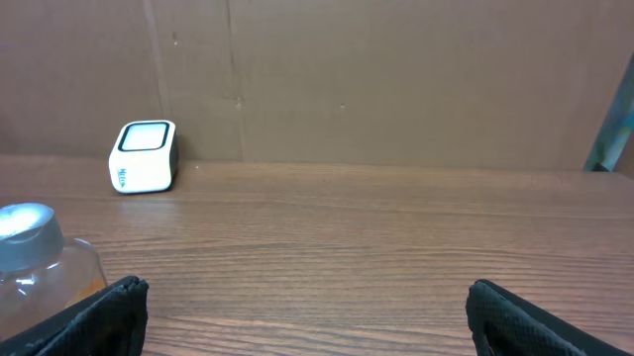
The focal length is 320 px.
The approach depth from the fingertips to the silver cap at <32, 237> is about 0.064 m.
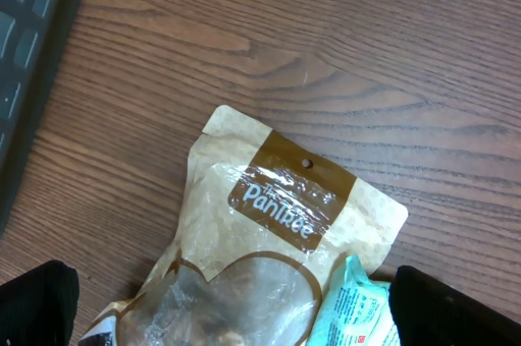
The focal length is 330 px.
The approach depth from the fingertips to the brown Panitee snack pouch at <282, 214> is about 0.116 m.
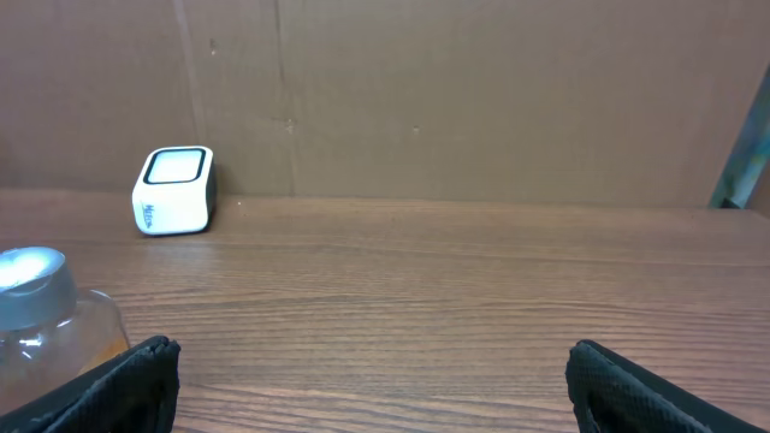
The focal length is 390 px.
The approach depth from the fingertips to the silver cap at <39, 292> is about 0.064 m.
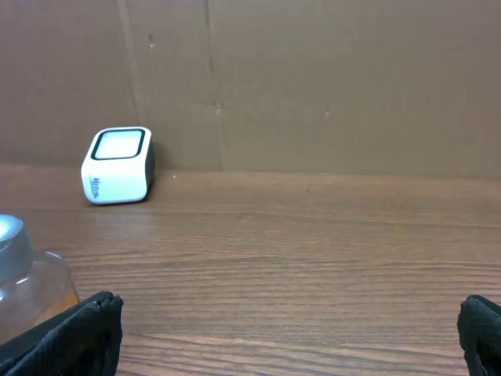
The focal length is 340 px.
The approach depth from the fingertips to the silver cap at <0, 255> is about 0.064 m.
